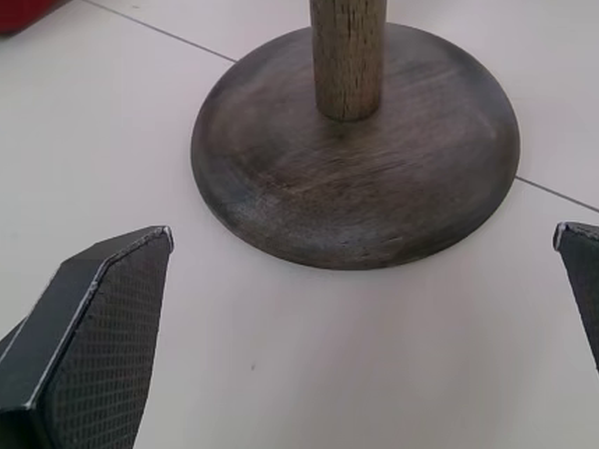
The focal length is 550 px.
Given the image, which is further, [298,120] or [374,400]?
[298,120]

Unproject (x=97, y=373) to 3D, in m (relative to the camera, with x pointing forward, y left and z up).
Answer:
(0.068, 0.025, -0.019)

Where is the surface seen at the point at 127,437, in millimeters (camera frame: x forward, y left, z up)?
(78, 24, -30)

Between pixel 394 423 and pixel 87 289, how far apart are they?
139mm

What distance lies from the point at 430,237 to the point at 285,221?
0.199ft

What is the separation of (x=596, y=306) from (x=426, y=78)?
0.204m

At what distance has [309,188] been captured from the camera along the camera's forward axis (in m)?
0.241

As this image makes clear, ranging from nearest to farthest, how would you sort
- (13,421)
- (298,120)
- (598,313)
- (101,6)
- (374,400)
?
(13,421) → (598,313) → (374,400) → (298,120) → (101,6)

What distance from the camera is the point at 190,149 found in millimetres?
274

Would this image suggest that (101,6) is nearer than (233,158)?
No

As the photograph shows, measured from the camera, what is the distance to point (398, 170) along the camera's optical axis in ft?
0.803

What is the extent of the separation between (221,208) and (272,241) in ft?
0.099

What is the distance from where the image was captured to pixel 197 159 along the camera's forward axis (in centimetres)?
26.4

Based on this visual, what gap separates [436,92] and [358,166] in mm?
62

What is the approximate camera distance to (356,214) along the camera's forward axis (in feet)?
0.768

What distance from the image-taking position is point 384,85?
271mm

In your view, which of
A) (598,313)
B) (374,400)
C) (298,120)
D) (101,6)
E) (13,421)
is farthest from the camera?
(101,6)

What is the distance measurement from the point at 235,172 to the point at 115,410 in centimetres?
18.3

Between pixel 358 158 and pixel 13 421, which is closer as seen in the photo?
pixel 13 421

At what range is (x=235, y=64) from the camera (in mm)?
301

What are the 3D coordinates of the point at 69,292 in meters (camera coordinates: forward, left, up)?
(0.069, 0.029, -0.009)

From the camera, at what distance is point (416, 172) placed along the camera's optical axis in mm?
245

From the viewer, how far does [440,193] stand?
0.240 metres
